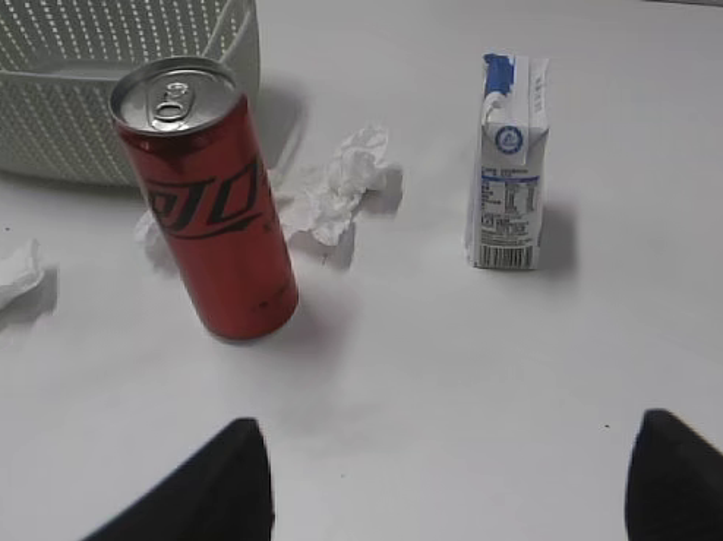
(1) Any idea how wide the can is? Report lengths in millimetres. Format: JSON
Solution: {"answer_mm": 52}
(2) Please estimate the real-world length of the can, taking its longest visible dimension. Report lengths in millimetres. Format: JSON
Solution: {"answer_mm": 143}
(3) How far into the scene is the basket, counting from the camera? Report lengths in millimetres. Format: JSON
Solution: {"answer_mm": 547}
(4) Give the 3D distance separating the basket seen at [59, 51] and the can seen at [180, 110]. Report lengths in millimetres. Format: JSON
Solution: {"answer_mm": 336}
